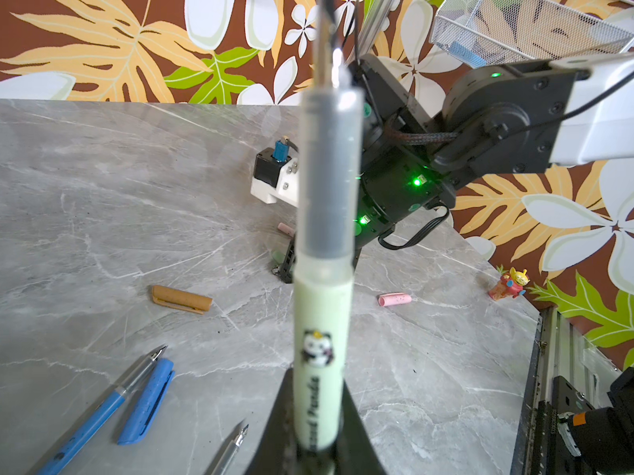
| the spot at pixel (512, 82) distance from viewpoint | 168 mm |
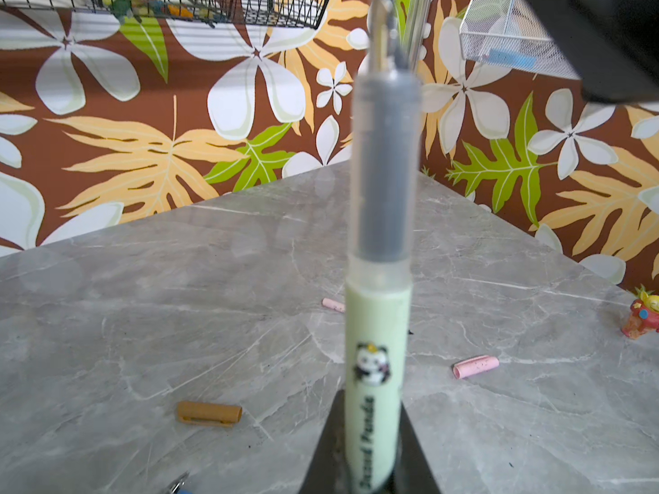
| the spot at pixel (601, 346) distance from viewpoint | 377 mm |
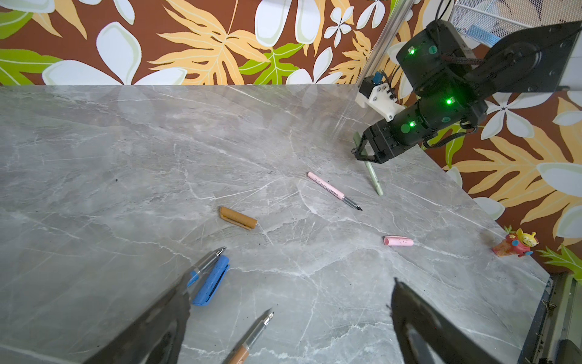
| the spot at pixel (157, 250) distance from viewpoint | 258 mm |
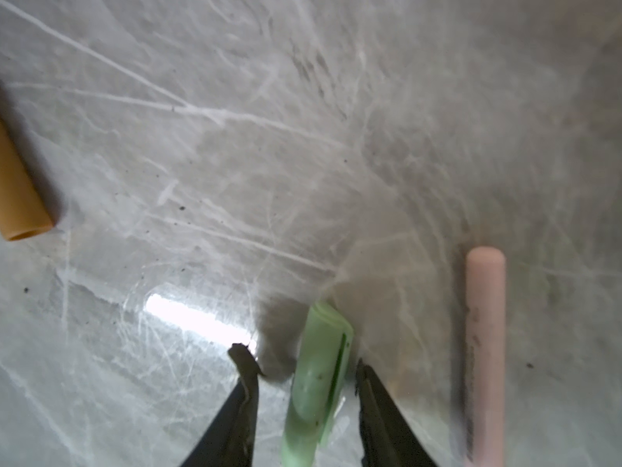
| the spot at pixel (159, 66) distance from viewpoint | 84 mm |
